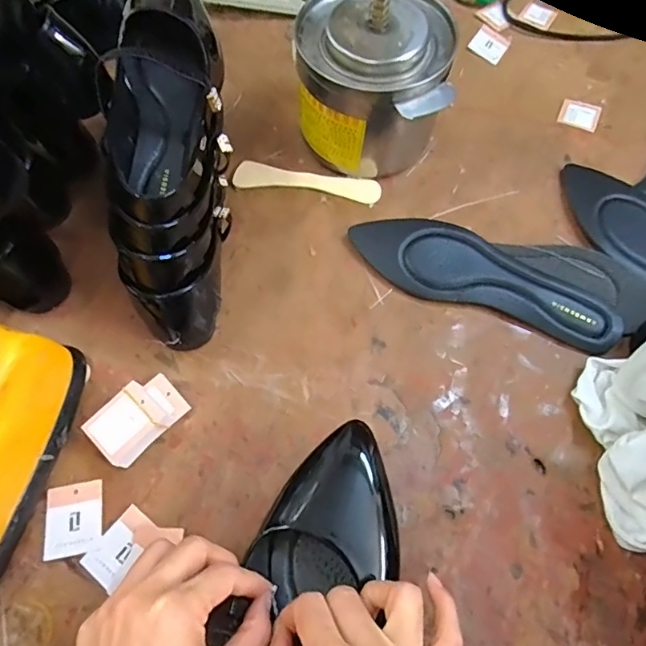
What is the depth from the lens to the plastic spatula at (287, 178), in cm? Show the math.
Opposite edges: (233, 173), (381, 192)
Real size across the view ≈ 14.6 cm
Apparent size = sqrt((381 - 233)^2 + (192 - 173)^2) = 149 px
Focal length ≈ 510 px
Distance = focal length * real size / apparent size = 510 * 14.6 / 149 = 50.0 cm
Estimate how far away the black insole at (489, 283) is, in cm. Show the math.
Opposite edges: (348, 234), (623, 323)
Real size across the view ≈ 25.5 cm
Apparent size = sqrt((623 - 348)^2 + (323 - 234)^2) = 289 px
Distance = focal length * real size / apparent size = 510 * 25.5 / 289 = 45.0 cm
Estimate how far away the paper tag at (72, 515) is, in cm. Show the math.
Opposite edges: (72, 484), (72, 557)
Real size across the view ≈ 5.2 cm
Apparent size = 557 - 484 = 73 px
Distance = focal length * real size / apparent size = 510 * 5.2 / 73 = 36.3 cm
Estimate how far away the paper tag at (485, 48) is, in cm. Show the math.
Opposite edges: (474, 35), (504, 55)
Real size across the view ≈ 4.2 cm
Apparent size = sqrt((504 - 474)^2 + (55 - 35)^2) = 36 px
Distance = focal length * real size / apparent size = 510 * 4.2 / 36 = 59.5 cm
